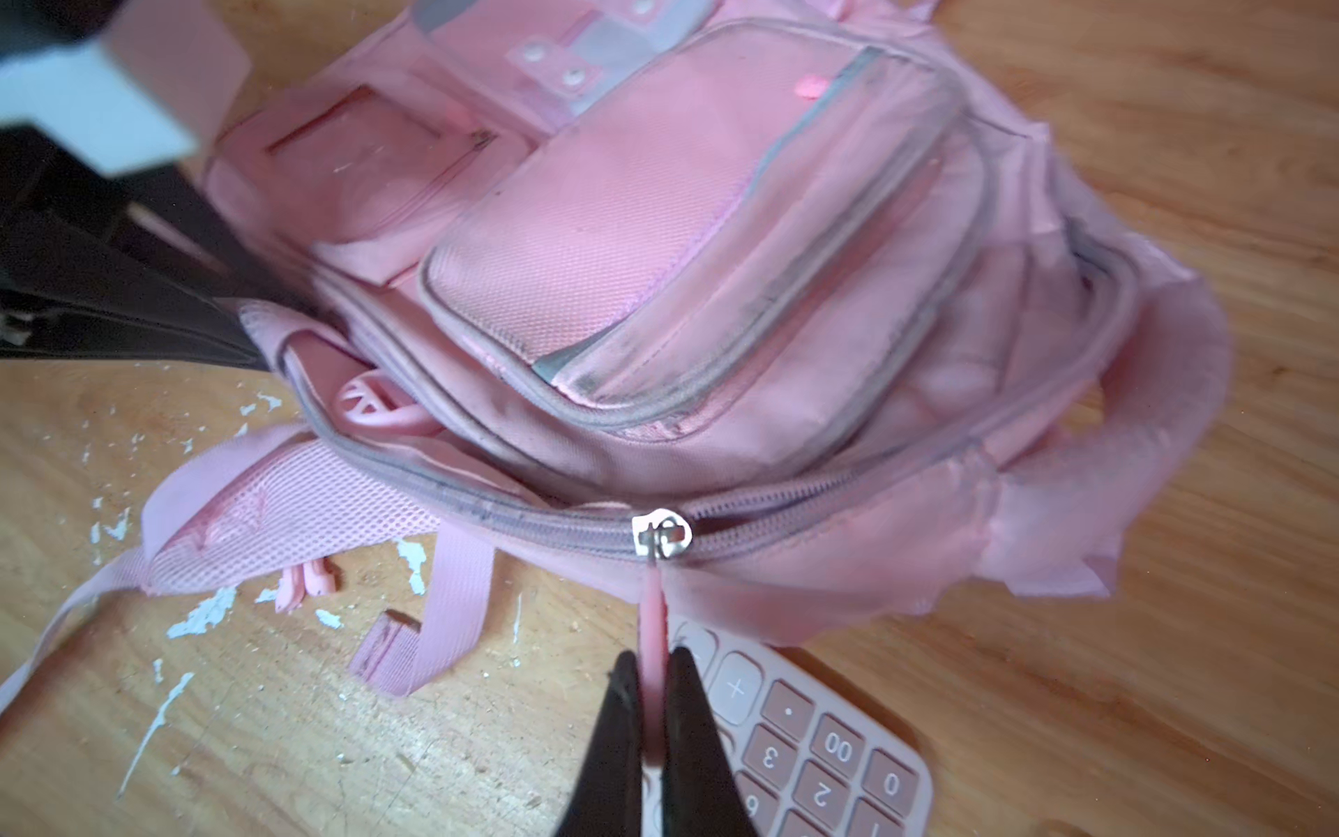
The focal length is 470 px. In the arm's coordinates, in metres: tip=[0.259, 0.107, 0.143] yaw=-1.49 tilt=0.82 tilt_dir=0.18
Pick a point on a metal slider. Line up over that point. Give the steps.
Metal slider: at (661, 536)
Where the gripper would land: (677, 625)
Error right in the image ≈ 0.001 m
Error up in the image ≈ 0.026 m
Image right, in the arm's axes = (cos(yaw), sin(yaw)) = (cos(-1.49), sin(-1.49)) = (0.081, -0.997)
Image up, in the arm's axes = (-sin(yaw), cos(yaw)) = (0.997, 0.081)
Move = error right × image right + error up × image up = 0.001 × (0.081, -0.997) + 0.026 × (0.997, 0.081) = (0.026, 0.001) m
New position = tip + move = (0.259, 0.107) + (0.026, 0.001) = (0.285, 0.108) m
Length of the move = √(0.026² + 0.001²) = 0.026 m
Lined up already (within 0.02 m)? 0.026 ≥ 0.02, so no
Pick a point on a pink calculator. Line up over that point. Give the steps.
Pink calculator: at (818, 747)
Where the gripper would land: (677, 625)
Error right in the image ≈ 0.056 m
Error up in the image ≈ -0.042 m
Image right, in the arm's axes = (cos(yaw), sin(yaw)) = (cos(-1.49), sin(-1.49)) = (0.081, -0.997)
Image up, in the arm's axes = (-sin(yaw), cos(yaw)) = (0.997, 0.081)
Move = error right × image right + error up × image up = 0.056 × (0.081, -0.997) + (-0.042) × (0.997, 0.081) = (-0.037, -0.059) m
New position = tip + move = (0.259, 0.107) + (-0.037, -0.059) = (0.222, 0.048) m
Length of the move = √((-0.037)² + (-0.059)²) = 0.070 m
Lined up already (within 0.02 m)? 0.070 ≥ 0.02, so no
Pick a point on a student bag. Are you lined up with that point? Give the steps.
Student bag: at (653, 239)
Where the gripper would land: (677, 625)
Error right in the image ≈ -0.002 m
Error up in the image ≈ 0.124 m
Image right, in the arm's axes = (cos(yaw), sin(yaw)) = (cos(-1.49), sin(-1.49)) = (0.081, -0.997)
Image up, in the arm's axes = (-sin(yaw), cos(yaw)) = (0.997, 0.081)
Move = error right × image right + error up × image up = -0.002 × (0.081, -0.997) + 0.124 × (0.997, 0.081) = (0.123, 0.012) m
New position = tip + move = (0.259, 0.107) + (0.123, 0.012) = (0.382, 0.119) m
Length of the move = √(0.123² + 0.012²) = 0.124 m
Lined up (within 0.02 m)? 0.124 ≥ 0.02, so no
